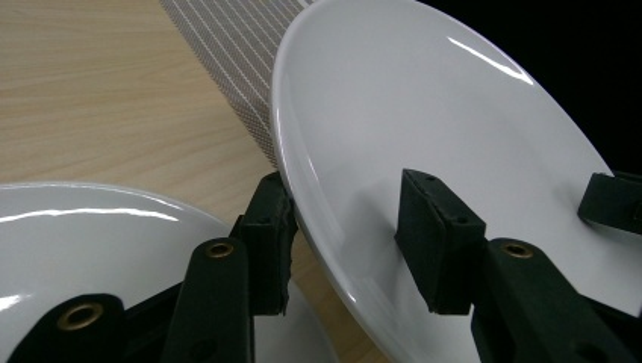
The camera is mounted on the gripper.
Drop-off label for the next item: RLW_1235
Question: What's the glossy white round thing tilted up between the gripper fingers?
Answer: It's a plate.

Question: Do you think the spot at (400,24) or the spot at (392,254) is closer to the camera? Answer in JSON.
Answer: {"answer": "spot at (392,254)"}

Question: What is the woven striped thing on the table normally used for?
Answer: Protecting the table under dishes.

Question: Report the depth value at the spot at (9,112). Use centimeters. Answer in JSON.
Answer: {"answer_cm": 16.7}

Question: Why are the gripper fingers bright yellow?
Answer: They aren't yellow, the gripper fingers are black.

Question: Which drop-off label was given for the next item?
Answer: The drop-off label is RLW_1235.

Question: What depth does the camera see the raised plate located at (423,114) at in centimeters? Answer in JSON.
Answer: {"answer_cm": 16.2}

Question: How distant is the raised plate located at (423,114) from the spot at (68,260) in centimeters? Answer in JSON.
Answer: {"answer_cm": 16.8}

